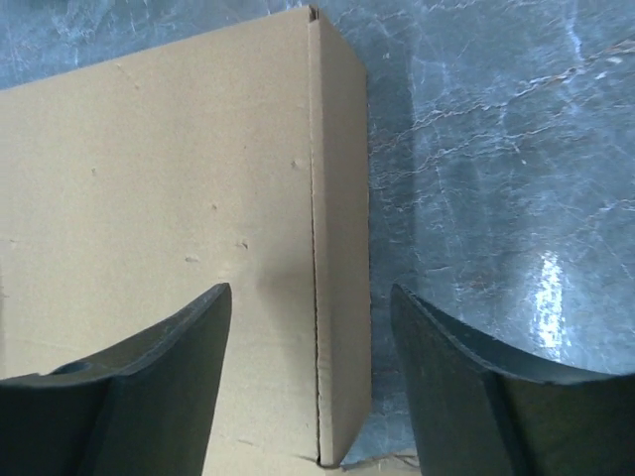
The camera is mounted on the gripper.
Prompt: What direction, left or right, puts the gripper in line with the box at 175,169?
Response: left

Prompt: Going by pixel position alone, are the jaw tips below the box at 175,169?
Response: Yes.

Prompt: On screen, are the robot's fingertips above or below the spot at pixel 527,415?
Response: Above.

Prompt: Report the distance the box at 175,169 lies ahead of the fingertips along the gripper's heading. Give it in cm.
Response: Approx. 6.1 cm.

